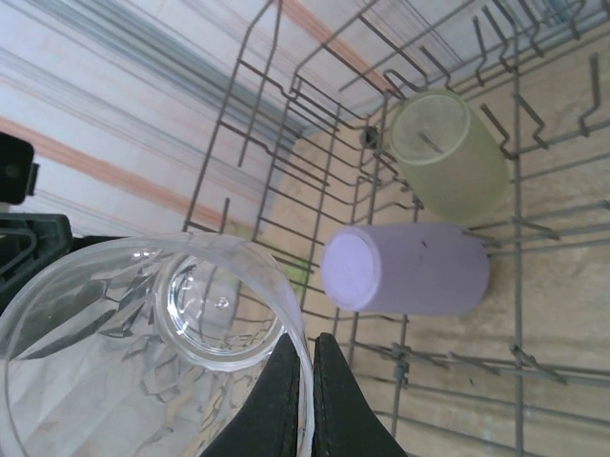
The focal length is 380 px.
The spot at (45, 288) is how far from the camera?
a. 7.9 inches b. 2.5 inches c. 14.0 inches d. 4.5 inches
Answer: d
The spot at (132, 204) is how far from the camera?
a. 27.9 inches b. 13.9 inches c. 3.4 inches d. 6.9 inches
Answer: a
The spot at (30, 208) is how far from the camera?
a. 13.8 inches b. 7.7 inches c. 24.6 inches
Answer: c
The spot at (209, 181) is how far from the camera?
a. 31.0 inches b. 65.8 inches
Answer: a
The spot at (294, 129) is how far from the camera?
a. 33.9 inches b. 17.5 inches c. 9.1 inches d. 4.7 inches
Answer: a
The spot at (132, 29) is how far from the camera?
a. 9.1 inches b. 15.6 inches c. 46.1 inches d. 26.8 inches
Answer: d
